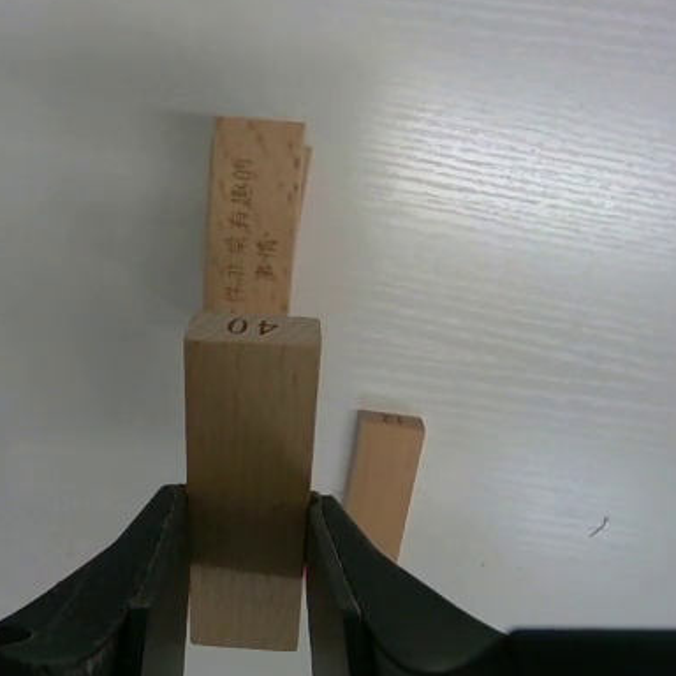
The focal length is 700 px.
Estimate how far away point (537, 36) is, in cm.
23.1
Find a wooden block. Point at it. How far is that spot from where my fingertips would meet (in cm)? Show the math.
Where the fingertips would meet: at (244, 507), depth ≈ 14.9 cm
Wooden block: at (250, 363), depth ≈ 12.2 cm
Forward = object depth - fingertip depth = 12.2 - 14.9 = -2.7 cm
Right of the fingertips ≈ 0.2 cm
Down from the fingertips ≈ -2.9 cm
Straight-line distance = √(forward² + right² + down²) = √((-2.7)² + 0.2² + (-2.9)²) = 4.0 cm
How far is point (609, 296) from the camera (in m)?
0.258
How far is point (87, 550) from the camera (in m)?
0.322
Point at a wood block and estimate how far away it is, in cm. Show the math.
Pixel: (257, 155)
Edges: (210, 214), (297, 219)
Span in the image = √((297 - 210)² + (219 - 214)²) = 87 px
Physical span ≈ 2.6 cm
Depth = focal length × physical span / span in the image = 700 × 2.6 / 87 = 20.9 cm
